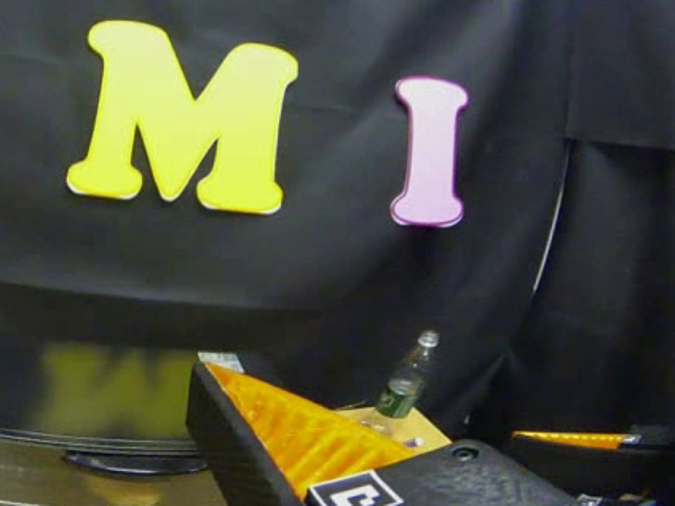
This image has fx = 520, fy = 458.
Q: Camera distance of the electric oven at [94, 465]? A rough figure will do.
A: Approx. 36cm.
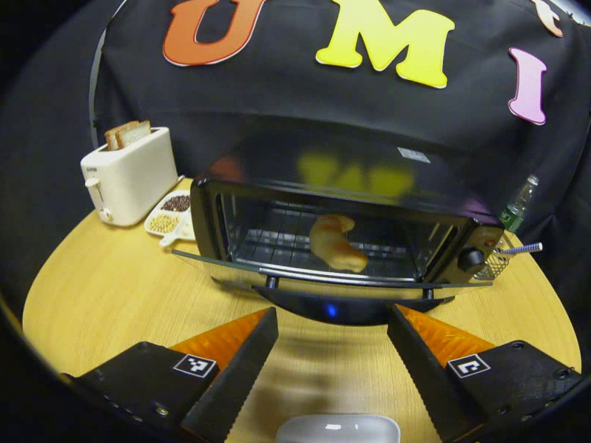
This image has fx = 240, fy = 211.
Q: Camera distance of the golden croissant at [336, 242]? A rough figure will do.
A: Approx. 29cm.
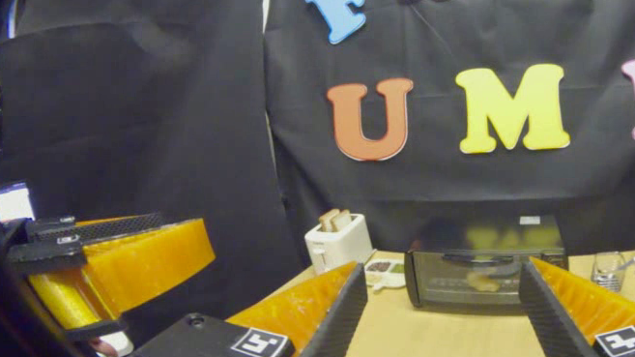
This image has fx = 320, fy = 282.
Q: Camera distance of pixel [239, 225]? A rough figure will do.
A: Approx. 119cm.
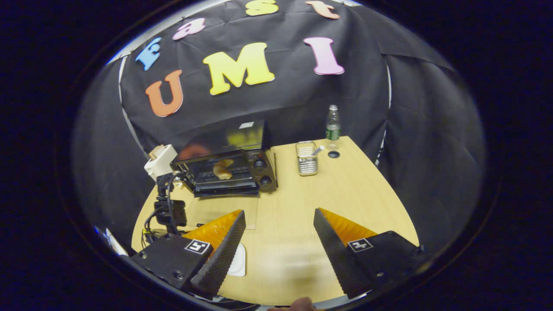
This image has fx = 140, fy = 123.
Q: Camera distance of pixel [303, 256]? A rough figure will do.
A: Approx. 25cm.
